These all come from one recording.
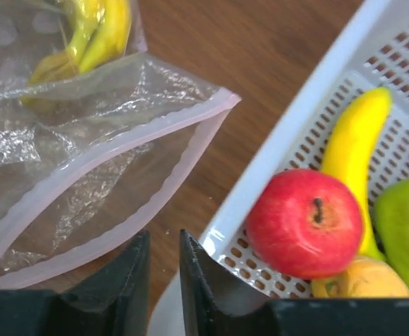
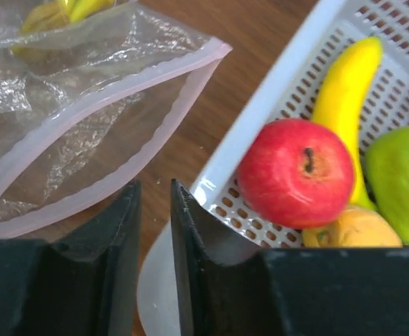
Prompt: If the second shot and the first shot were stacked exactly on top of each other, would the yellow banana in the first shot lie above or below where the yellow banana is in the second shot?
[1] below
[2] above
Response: 1

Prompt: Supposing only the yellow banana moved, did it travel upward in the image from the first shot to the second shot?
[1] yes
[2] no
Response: 1

